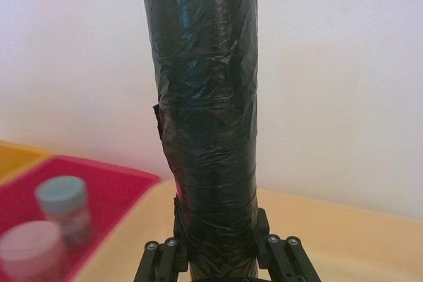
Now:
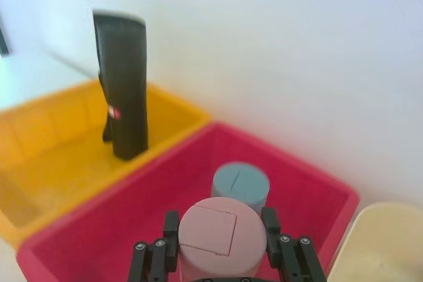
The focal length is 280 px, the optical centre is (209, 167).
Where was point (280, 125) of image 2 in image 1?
[108, 147]
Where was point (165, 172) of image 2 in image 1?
[5, 200]
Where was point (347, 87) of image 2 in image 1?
[135, 108]
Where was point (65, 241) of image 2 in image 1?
out of view
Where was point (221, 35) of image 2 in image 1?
[44, 90]
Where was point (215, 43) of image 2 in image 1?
[41, 96]
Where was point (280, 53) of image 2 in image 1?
[87, 95]
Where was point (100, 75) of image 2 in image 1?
out of view
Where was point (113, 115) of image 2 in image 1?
out of view
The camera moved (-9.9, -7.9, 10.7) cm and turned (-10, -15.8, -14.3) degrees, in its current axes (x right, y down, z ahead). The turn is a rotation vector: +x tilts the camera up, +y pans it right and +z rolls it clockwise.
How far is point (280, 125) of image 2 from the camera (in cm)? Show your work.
Same point in image 1: (108, 147)
Lens distortion: small
With the camera's turn undone = (108, 147) rotated by (10, 15.8, 14.3) degrees = (201, 85)
Parallax in x = 201 − 280 = -79 px
Pixels from centre = 201 − 209 = -8 px
Depth = (focal length × move right − pixels from centre × move ahead) ÷ parallax = (280 × (-9.9) − (-8) × 10.7) ÷ (-79) = (-2772 − (-85.6)) ÷ (-79) = -2686.4 ÷ (-79) = 34.0 cm
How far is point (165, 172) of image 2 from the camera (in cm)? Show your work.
Same point in image 1: (5, 200)
Lens distortion: small
With the camera's turn undone = (5, 200) rotated by (10, 15.8, 14.3) degrees = (108, 114)
Parallax in y = 114 − 172 = -58 px
Pixels from centre = 114 − 167 = -53 px
Depth = (focal length × move down − pixels from centre × move ahead) ÷ parallax = (280 × (-7.9) − (-53) × 10.7) ÷ (-58) = (-2212 − (-567.1)) ÷ (-58) = -1644.9 ÷ (-58) = 28.4 cm
